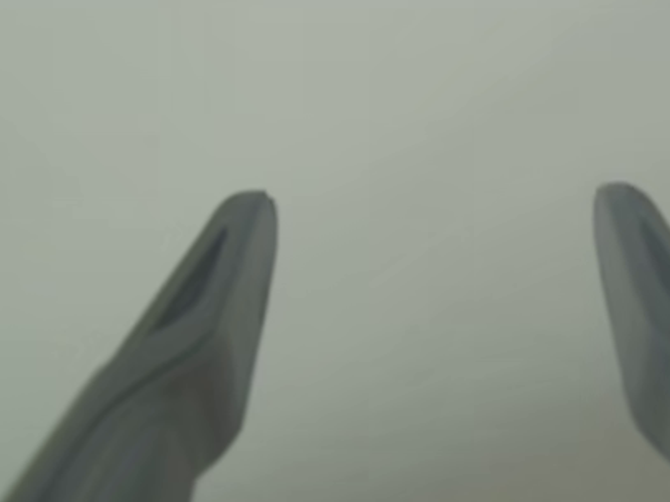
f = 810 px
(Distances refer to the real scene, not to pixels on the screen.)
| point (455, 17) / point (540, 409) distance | 32 cm. |
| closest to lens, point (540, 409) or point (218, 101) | Point (218, 101). |
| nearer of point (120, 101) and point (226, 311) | Point (226, 311). |
